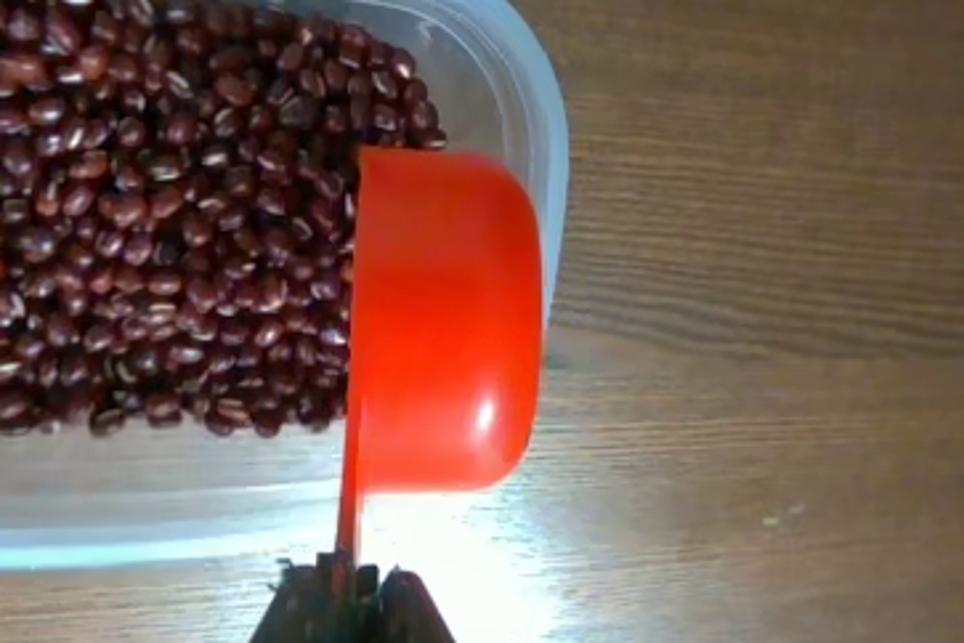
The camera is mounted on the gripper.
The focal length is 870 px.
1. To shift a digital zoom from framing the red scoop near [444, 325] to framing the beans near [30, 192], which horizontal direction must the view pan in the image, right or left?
Left.
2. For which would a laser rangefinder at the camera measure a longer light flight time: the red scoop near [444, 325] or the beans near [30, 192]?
The beans.
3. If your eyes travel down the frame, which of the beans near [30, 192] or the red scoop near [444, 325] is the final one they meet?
The red scoop.
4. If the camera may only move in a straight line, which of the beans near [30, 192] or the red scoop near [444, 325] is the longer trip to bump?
The beans.
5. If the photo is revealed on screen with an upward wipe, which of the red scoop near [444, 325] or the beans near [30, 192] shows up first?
The red scoop.
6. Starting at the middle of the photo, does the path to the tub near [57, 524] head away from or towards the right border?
Away from.
